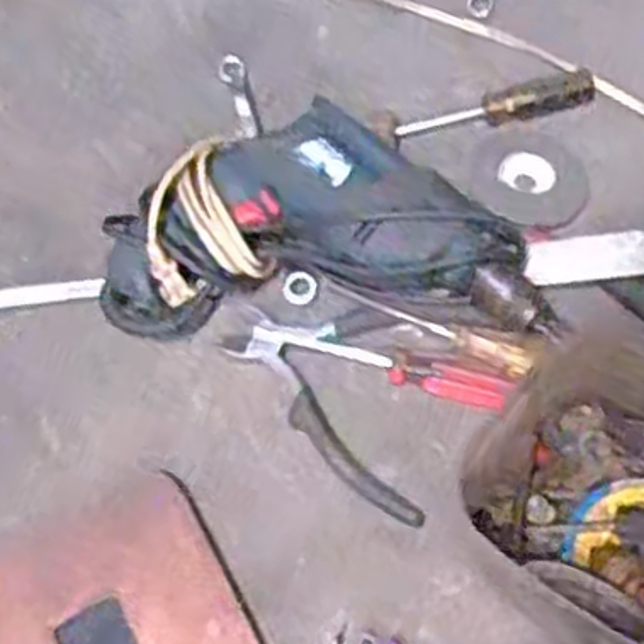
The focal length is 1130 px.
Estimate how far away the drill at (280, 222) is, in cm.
72.9
